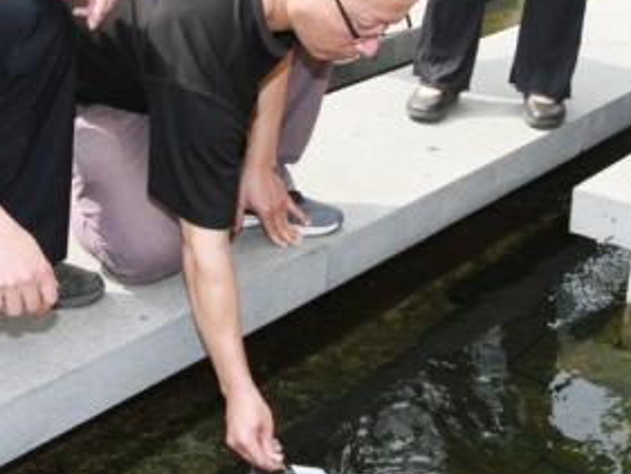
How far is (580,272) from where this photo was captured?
3242mm

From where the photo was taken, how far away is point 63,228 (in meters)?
2.34

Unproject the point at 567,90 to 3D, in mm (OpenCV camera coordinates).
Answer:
(691, -406, 3430)

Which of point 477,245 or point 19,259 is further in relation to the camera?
point 477,245

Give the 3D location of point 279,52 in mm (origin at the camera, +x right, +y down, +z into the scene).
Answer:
(-63, -323, 2135)

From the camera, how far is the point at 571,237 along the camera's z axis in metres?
3.43

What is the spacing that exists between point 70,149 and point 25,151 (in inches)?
3.6

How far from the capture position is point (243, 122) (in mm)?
2117

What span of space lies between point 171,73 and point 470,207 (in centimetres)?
133

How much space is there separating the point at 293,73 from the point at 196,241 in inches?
27.9

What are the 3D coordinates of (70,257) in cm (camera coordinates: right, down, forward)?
(-53, 4, 261)

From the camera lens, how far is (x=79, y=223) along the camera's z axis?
2.62 metres

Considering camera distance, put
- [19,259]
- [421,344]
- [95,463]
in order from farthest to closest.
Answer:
[421,344] > [95,463] > [19,259]

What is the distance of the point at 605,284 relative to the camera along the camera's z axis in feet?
10.5

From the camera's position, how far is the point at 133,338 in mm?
2343

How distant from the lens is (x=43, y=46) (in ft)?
7.35

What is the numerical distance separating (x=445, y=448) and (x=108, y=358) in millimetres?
716

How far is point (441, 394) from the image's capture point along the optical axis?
2.72m

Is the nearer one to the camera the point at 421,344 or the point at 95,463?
the point at 95,463

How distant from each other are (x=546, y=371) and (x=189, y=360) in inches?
32.7

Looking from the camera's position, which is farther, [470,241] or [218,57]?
[470,241]

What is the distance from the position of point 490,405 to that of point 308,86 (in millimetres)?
793

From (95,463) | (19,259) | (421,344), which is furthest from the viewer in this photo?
(421,344)
